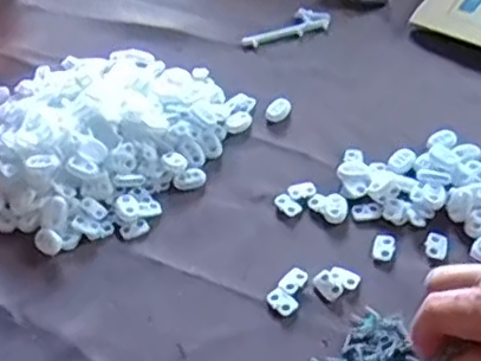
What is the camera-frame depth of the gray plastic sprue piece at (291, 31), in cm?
62.4
